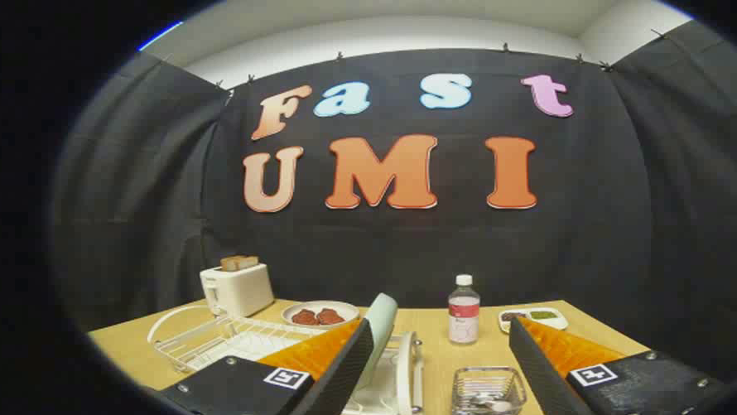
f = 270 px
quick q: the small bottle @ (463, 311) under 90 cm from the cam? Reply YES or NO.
YES

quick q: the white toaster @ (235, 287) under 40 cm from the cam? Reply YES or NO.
NO

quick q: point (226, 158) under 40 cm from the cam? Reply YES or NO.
NO

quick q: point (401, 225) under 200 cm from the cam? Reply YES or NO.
YES

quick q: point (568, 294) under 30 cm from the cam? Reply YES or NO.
NO

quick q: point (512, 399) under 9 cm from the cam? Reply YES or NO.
NO

